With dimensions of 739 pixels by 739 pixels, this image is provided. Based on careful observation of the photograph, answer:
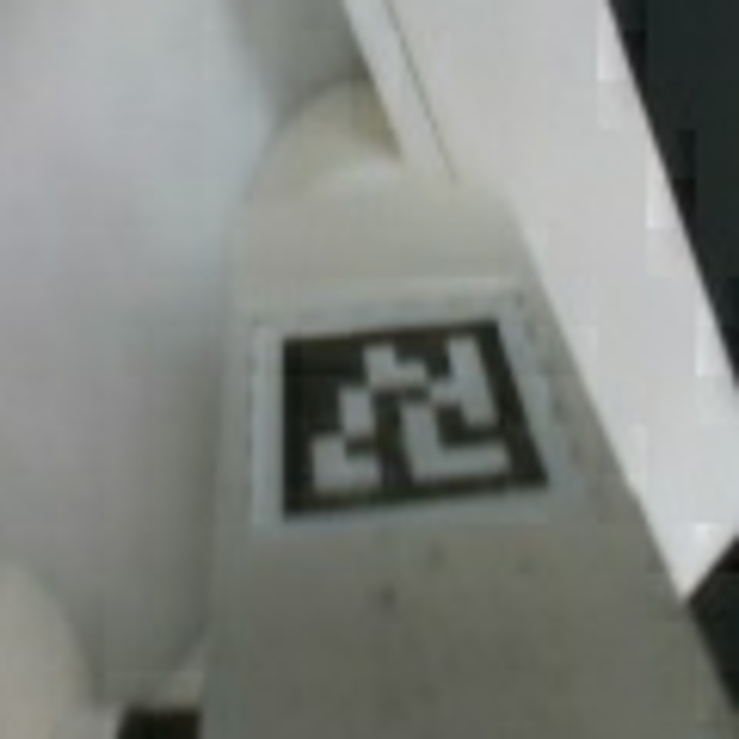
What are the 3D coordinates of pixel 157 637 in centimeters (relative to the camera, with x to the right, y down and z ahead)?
(-3.3, 2.3, 15.0)

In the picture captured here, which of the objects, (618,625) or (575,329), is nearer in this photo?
(618,625)

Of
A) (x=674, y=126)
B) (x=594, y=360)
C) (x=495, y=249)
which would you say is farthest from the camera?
(x=674, y=126)

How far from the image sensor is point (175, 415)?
0.143 m

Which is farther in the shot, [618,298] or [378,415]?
[618,298]

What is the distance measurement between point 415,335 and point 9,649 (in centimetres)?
7.5

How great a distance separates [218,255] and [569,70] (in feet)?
0.175

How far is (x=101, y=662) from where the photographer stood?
5.92 inches

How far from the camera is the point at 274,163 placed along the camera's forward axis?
5.13 inches

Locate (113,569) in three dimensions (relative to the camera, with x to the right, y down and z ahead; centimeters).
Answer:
(-3.8, 1.7, 14.7)

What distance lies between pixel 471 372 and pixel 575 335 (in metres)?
0.037

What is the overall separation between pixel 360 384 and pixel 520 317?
1.7 centimetres

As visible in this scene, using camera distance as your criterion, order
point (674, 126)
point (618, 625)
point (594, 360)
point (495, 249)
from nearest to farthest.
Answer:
point (618, 625), point (495, 249), point (594, 360), point (674, 126)

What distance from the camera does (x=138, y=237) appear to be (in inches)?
5.41

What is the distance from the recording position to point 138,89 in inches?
5.24

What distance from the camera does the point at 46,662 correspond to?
140 mm

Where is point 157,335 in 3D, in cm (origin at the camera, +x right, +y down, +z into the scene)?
(-3.1, -0.3, 14.0)

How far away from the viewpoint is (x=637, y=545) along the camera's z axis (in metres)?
0.072

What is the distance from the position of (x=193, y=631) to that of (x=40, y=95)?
51 millimetres

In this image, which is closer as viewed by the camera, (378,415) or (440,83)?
(378,415)

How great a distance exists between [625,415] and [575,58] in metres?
0.026

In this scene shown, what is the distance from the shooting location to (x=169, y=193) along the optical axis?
13.6 cm

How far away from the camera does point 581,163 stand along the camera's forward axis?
0.114 m
